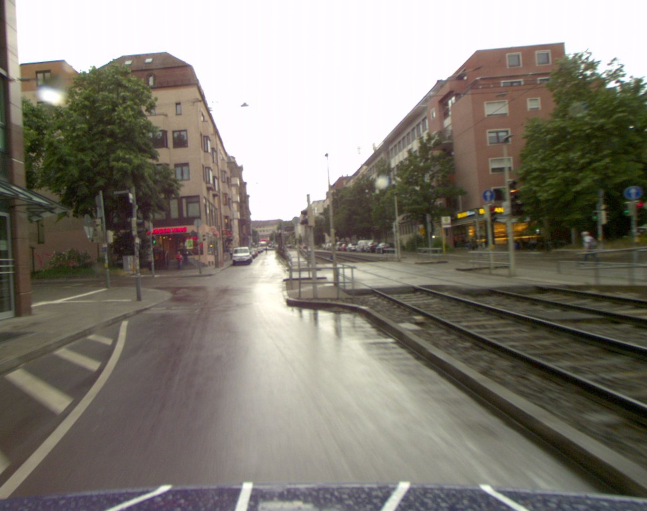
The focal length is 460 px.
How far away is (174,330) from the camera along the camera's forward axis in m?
9.86

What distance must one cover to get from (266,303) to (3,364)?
989cm

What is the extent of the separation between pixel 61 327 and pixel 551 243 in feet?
129

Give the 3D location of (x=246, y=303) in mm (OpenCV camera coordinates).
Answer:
(-2602, 1542, 14712)

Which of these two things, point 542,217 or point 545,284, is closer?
point 545,284

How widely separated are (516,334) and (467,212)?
1680 inches

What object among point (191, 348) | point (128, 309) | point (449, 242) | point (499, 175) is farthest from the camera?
point (449, 242)

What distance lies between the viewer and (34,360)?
261 inches

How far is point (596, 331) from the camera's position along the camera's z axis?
9.52 meters

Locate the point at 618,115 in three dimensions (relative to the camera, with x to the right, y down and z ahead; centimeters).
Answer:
(1886, -924, 3409)

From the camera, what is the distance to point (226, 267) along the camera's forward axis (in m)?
39.2

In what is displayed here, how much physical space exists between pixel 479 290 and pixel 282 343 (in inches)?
407

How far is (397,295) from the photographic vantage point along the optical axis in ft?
55.4

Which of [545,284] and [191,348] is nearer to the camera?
[191,348]

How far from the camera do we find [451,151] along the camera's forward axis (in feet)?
179

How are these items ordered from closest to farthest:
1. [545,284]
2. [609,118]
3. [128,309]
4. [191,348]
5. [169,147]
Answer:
[191,348] → [128,309] → [545,284] → [609,118] → [169,147]

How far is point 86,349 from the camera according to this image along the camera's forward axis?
26.1 feet

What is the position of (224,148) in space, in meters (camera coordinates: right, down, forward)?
(-15.15, -15.89, 66.94)

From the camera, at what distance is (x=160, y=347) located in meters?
8.01

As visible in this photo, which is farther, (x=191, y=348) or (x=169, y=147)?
(x=169, y=147)

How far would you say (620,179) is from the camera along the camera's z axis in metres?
34.4

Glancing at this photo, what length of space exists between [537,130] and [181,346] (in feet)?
116

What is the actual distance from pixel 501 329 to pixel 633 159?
36.6 metres
